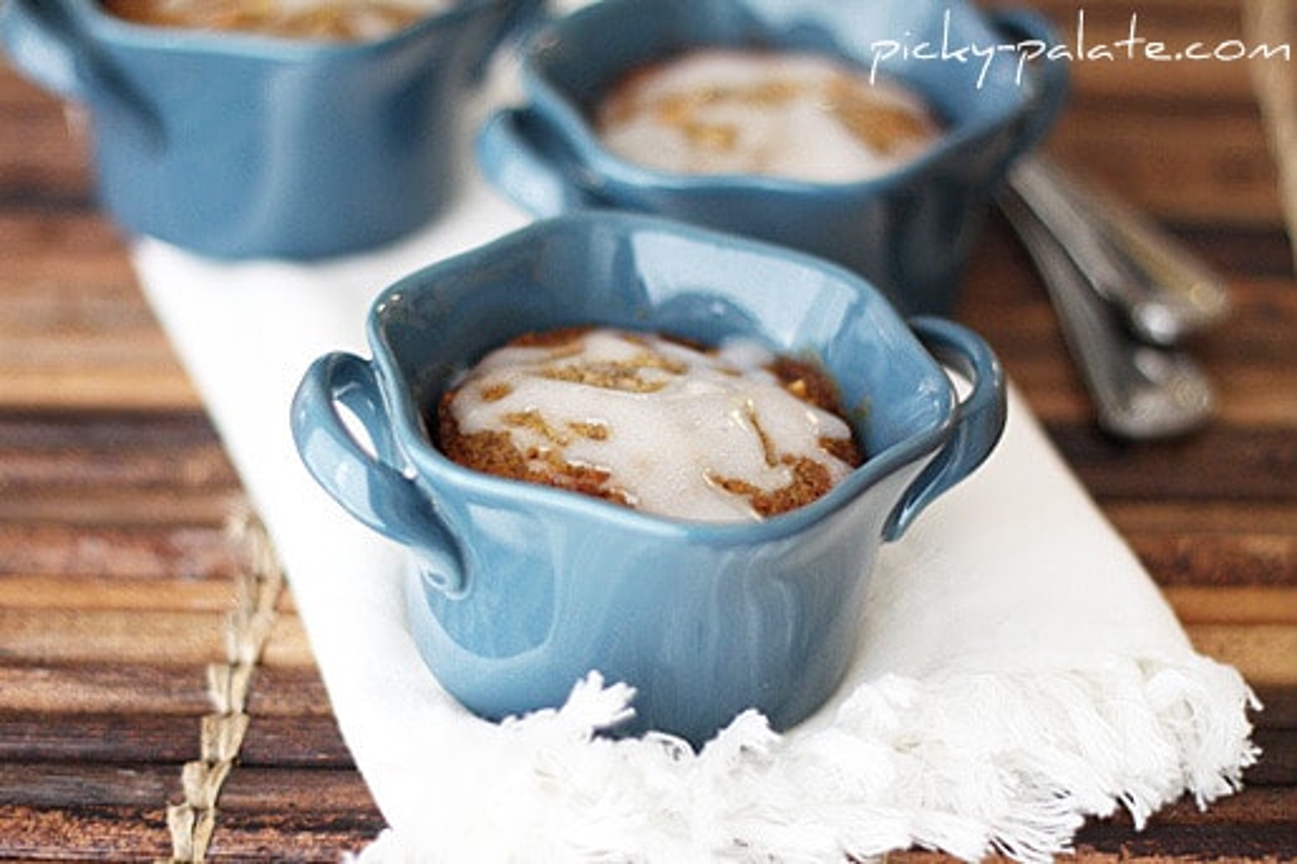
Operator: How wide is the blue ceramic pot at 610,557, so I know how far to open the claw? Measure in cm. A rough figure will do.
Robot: 13
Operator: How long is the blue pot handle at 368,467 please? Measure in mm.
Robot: 52
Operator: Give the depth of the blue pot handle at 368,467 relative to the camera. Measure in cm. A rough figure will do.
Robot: 56
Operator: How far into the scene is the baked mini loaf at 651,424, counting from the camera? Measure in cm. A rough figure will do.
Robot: 59
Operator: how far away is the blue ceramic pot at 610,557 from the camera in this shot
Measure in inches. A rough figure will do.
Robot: 22
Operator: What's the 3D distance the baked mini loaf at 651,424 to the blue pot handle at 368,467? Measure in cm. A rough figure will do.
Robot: 6
